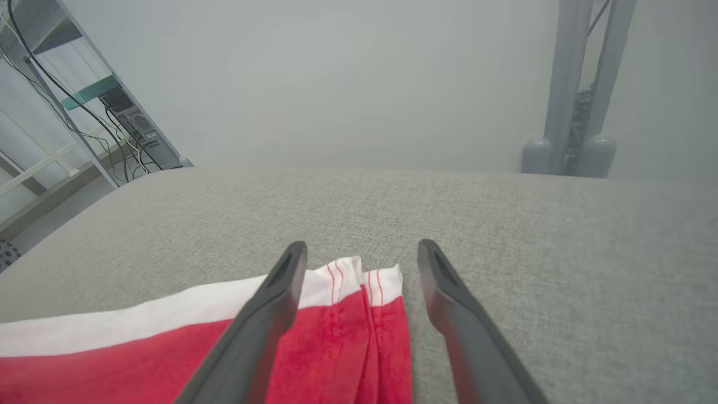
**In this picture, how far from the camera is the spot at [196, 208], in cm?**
That's 30.6cm.

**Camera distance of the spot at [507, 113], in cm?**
It's roughly 41.3cm from the lens.

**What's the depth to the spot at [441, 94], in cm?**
It's 43.8cm away.

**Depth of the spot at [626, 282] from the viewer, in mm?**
112mm.

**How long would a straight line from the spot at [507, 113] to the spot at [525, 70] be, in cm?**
Estimated: 6.2cm.

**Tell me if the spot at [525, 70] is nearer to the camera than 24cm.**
no

